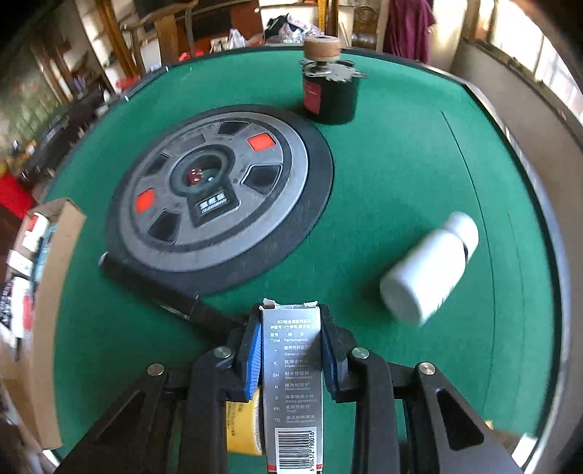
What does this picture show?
A black gripper holds a slim grey and white box with printed text and a barcode over a green table that has a round grey and black device, a white cylindrical container and a few other items on it.
At what distance from the camera does the point at <146, 224> appear? Tell me briefly.
Roughly 178 millimetres.
Which one is more in the foreground, the point at <448, 335> or the point at <111, 168>? Tell me briefly.
The point at <448, 335> is in front.
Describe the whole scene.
A green tabletop with a dark edge fills most of the view, with a large round grey and black device, a small dark jar with a brown lid, a white cylindrical container and a dark stick-like object on it. In the foreground, black gripper fingers hold a narrow grey and white box with a barcode, with something yellow beside it. An open cardboard box with items inside sits at the left, and the background is a blurry, cluttered room.
Between the grey glue box located at <293, 368> and the point at <349, 84>, which is further from where the shot was taken? Tell me briefly.
The more distant is the point at <349, 84>.
distance camera the point at <164, 419>
Tell me briefly.
Close to 50 millimetres.
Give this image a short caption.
Gripper holding a slim box above a green table
